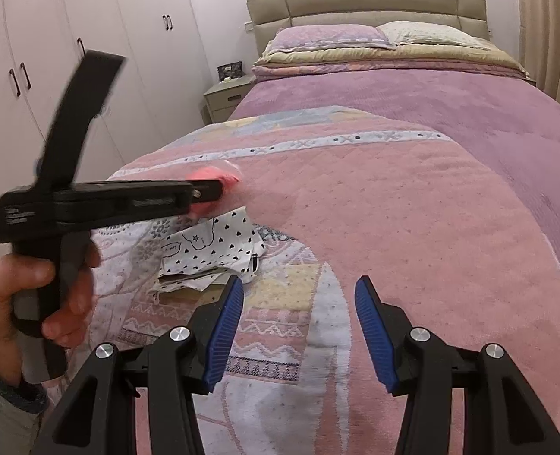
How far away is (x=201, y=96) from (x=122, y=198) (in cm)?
211.0

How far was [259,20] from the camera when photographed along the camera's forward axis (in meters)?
1.490

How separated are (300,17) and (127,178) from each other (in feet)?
5.974

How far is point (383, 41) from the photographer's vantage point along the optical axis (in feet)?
3.625

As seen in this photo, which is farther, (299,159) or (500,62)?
(500,62)

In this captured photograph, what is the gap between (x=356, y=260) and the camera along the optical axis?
0.529 ft

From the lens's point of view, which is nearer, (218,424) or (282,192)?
(218,424)

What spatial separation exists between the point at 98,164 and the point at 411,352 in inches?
51.89

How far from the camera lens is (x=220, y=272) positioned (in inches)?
6.94

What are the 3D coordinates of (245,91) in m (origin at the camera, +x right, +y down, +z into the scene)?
(-0.268, -0.992, 1.760)

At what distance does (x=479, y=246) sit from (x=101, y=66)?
0.256 m

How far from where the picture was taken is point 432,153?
0.213 m

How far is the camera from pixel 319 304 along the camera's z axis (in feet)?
0.478

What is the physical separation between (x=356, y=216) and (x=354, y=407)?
12.9cm

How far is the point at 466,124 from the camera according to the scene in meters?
0.592

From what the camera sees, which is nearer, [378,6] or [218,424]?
[218,424]

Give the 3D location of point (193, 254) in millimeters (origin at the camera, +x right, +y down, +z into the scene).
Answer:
(-66, 20, 196)

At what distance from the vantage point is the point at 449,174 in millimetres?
191

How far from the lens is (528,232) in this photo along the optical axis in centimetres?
12.4

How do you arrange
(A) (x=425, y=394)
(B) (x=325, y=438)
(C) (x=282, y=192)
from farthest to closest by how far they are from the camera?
(C) (x=282, y=192)
(B) (x=325, y=438)
(A) (x=425, y=394)

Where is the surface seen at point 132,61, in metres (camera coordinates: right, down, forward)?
(-0.849, -0.905, 1.097)

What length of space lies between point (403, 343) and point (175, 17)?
7.174 feet

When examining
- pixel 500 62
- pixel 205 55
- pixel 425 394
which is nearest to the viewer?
pixel 425 394
